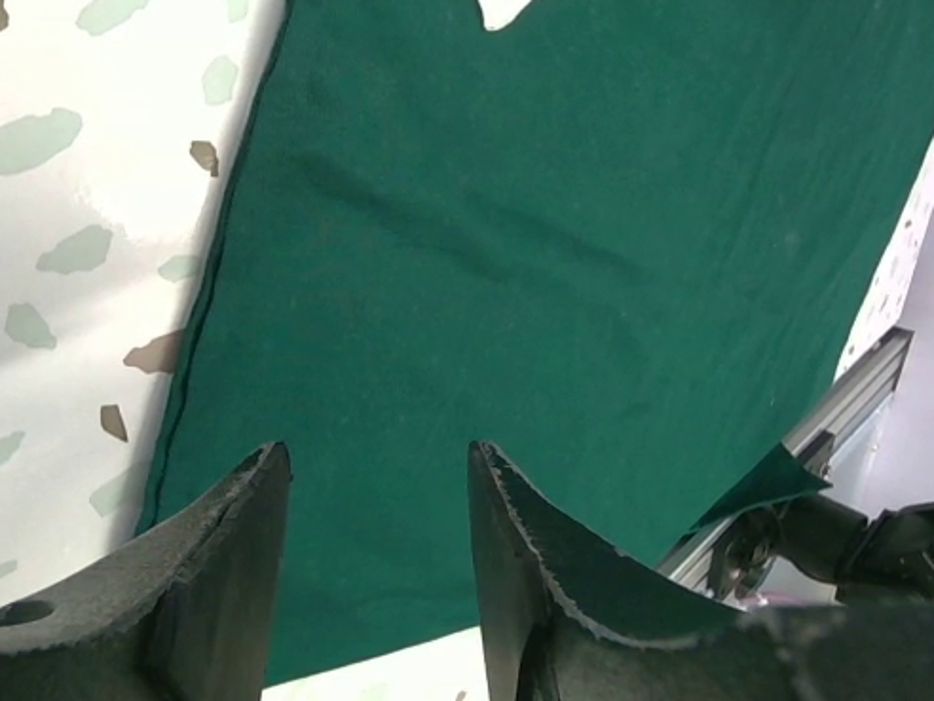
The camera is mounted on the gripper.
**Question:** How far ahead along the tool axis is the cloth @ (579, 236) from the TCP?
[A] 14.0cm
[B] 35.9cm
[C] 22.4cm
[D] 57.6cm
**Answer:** [A]

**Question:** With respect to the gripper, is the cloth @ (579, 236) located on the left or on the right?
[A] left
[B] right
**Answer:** [B]

